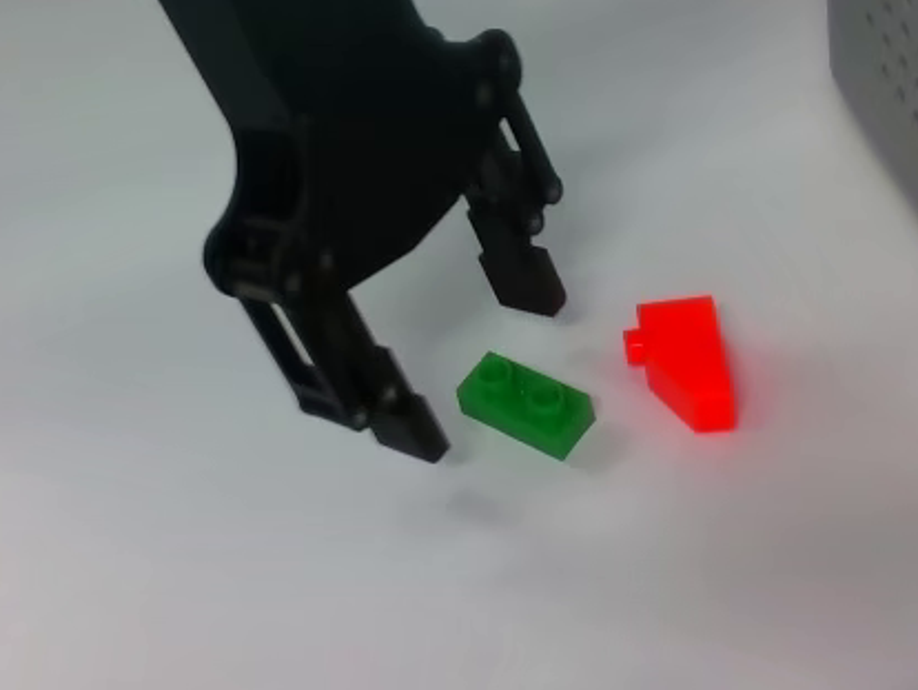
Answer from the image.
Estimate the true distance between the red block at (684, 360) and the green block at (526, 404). ~4 cm.
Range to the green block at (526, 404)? ~33 cm.
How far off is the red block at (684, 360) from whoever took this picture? ~33 cm.
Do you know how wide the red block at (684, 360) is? ~2 cm.
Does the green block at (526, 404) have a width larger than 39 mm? No.
